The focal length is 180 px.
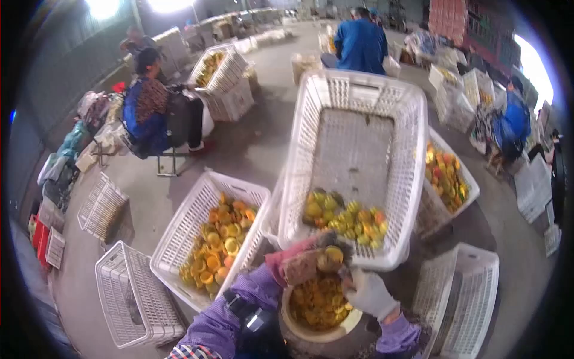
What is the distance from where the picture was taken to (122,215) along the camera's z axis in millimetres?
1050

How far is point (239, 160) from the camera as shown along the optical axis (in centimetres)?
120.9

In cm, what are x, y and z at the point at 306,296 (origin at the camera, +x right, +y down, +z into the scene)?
(7.5, 42.1, 57.7)

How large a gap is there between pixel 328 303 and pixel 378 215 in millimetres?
376

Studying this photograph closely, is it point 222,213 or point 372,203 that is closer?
point 372,203

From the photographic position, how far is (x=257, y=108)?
1.521 meters

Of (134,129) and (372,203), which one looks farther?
(134,129)

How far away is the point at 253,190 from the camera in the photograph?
2.374 ft

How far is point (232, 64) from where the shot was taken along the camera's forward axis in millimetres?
1279

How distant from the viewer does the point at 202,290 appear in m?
0.633

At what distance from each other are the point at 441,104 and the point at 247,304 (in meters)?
2.086

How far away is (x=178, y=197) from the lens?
40.79 inches

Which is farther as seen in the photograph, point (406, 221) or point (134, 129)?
point (134, 129)

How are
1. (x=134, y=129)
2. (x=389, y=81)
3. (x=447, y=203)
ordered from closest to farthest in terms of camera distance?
(x=389, y=81), (x=447, y=203), (x=134, y=129)

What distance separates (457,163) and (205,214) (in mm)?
1317

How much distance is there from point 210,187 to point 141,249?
0.707 metres

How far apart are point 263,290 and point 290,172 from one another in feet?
0.972

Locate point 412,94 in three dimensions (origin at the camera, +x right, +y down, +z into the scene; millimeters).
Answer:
(353, -246, 382)

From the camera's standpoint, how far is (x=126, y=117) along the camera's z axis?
75.4 cm

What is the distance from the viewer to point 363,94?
19.82 inches

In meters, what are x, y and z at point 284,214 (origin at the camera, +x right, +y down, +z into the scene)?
(-0.004, 0.085, 0.485)

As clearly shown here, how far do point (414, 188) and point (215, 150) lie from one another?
4.228 feet

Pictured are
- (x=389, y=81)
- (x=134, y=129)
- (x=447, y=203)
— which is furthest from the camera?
(x=134, y=129)
